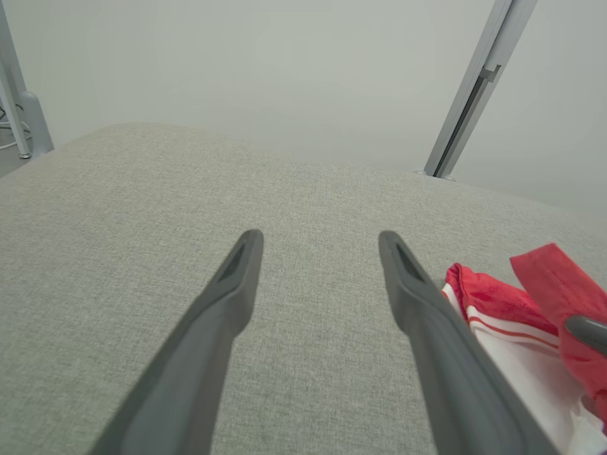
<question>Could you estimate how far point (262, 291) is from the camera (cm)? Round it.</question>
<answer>The camera is 23 cm from point (262, 291).</answer>
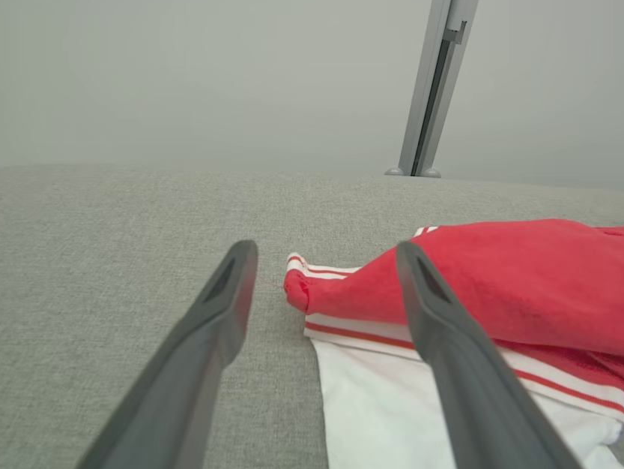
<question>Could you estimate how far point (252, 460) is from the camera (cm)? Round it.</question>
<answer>The camera is 16 cm from point (252, 460).</answer>
